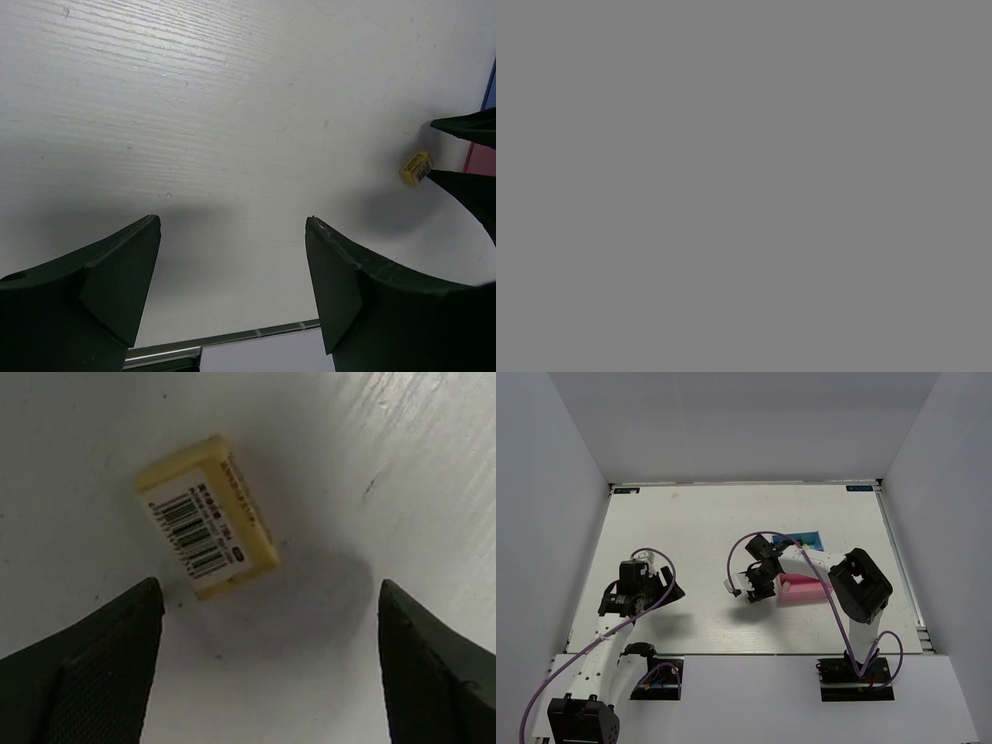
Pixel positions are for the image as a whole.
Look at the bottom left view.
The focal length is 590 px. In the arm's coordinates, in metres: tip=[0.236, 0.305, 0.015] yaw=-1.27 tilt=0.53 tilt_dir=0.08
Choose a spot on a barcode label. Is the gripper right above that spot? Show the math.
Barcode label: pixel (191, 536)
Going straight down, the gripper lands at: (266, 585)
Error right in the image ~ -0.018 m
Error up in the image ~ 0.020 m
Image right, in the arm's axes = (cos(yaw), sin(yaw)) = (cos(-1.27), sin(-1.27)) = (0.296, -0.955)
Image up, in the arm's axes = (-sin(yaw), cos(yaw)) = (0.955, 0.296)
Move = error right * image right + error up * image up = -0.018 * (0.296, -0.955) + 0.020 * (0.955, 0.296) = (0.014, 0.023) m
Goal = tip + move = (0.236, 0.305) + (0.014, 0.023) = (0.250, 0.328) m
Distance to move = sqrt(0.014**2 + 0.023**2) = 0.027 m
Lined up (within 0.02 m)? 0.027 >= 0.02, so no
